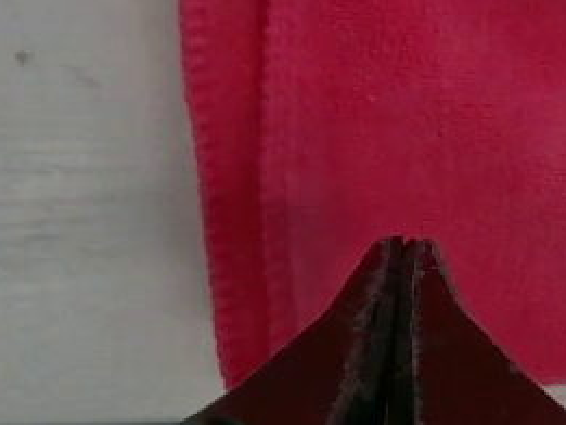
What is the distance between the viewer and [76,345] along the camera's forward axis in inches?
8.20

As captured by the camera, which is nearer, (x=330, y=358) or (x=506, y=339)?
(x=330, y=358)

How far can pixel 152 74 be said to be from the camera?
18.9cm

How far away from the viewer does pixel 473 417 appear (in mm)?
77

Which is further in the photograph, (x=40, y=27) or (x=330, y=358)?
(x=40, y=27)

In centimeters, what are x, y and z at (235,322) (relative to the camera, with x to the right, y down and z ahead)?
(-1.0, 2.4, 19.8)

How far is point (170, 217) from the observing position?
20.0cm

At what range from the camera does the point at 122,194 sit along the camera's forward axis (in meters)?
0.197

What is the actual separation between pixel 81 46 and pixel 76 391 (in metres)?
0.080

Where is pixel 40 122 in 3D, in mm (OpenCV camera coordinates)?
(-50, -20, 191)

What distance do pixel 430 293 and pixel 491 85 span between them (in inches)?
3.20

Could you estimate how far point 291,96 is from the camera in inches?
7.03

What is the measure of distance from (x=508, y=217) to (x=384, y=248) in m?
0.063

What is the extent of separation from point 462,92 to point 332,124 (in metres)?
0.029

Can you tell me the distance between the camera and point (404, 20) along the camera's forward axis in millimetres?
175

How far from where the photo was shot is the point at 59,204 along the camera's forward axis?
197 mm

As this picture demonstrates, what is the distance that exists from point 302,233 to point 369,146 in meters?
0.023

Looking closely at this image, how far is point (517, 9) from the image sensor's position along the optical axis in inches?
6.91

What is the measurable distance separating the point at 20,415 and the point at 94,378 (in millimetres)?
18

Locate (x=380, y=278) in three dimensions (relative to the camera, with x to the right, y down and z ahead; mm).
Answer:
(14, 9, 123)
